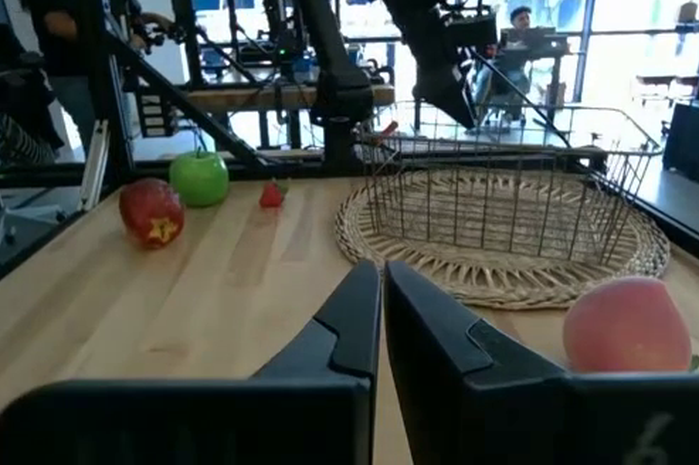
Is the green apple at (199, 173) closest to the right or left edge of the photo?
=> Left
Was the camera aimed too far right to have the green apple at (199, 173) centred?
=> Yes
